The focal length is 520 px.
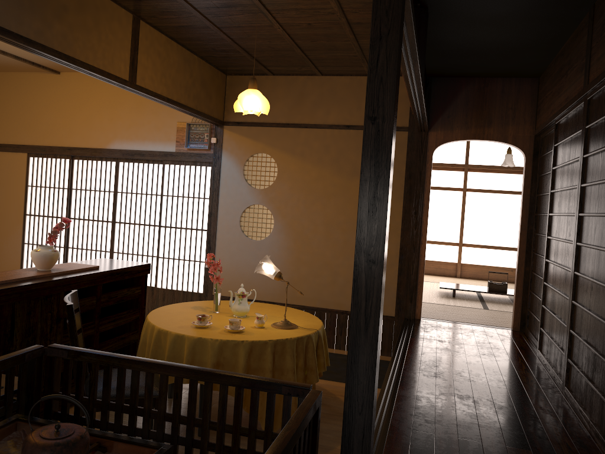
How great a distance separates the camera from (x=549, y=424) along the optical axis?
9.69 ft

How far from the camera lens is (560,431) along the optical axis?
288cm

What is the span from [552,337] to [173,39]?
4.16m

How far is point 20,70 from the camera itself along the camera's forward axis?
22.4ft

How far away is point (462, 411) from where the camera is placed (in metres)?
3.07

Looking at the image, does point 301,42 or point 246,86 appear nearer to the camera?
point 301,42

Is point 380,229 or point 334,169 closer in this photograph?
point 380,229

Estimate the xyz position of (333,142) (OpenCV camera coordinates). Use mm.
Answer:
(346, -777, 5844)

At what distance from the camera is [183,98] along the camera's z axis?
17.1 feet

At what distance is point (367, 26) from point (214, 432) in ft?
10.7

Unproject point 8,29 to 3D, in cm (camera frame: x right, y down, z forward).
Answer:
(-173, -107, 309)

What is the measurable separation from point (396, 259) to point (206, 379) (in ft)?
13.0

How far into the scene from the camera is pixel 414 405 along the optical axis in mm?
3101

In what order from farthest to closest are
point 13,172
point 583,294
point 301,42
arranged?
point 13,172
point 301,42
point 583,294

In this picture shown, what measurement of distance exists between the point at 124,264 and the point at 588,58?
3815 mm

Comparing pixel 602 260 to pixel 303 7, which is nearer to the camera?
pixel 602 260

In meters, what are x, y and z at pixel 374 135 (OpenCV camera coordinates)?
(0.25, -0.27, 1.84)

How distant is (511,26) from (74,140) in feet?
17.4

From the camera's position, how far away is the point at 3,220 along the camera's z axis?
6972 millimetres

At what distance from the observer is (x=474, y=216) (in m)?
13.5

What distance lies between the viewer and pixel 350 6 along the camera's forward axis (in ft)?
12.5

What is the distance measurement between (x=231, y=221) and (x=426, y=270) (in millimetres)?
4818

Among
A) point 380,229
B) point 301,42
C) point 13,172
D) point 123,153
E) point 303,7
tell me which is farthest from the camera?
point 13,172
